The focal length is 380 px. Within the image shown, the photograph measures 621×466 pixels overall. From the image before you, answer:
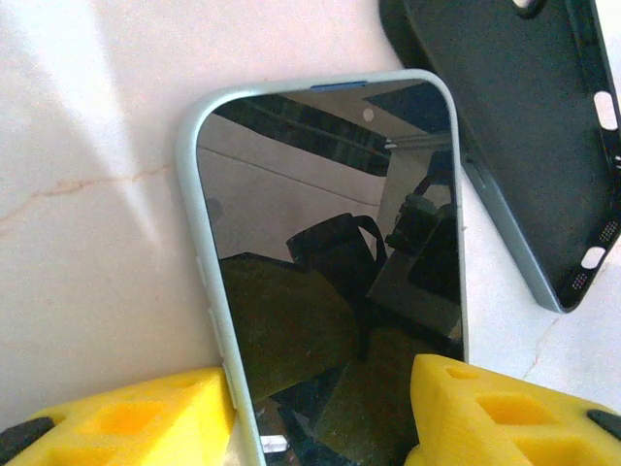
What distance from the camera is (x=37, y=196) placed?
69mm

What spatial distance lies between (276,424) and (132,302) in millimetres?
43

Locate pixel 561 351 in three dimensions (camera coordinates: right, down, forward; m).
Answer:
(0.117, 0.056, 0.176)

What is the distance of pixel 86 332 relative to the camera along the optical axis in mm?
76

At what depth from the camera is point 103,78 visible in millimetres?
72

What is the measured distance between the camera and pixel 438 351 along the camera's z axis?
11.1cm

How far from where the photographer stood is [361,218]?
93mm

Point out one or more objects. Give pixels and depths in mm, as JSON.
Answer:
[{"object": "phone", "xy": [330, 290], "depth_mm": 90}]

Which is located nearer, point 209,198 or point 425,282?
point 209,198

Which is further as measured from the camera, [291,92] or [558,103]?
[558,103]

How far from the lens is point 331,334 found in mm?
92

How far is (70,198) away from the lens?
7.2 cm

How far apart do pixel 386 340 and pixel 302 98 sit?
0.209 feet

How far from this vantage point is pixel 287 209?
0.083 metres

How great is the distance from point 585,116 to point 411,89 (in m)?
0.103

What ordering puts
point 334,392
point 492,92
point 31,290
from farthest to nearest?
point 492,92 > point 334,392 > point 31,290

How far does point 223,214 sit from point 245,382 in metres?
0.037

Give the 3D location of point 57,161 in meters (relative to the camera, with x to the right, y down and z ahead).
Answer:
(-0.047, -0.013, 0.070)
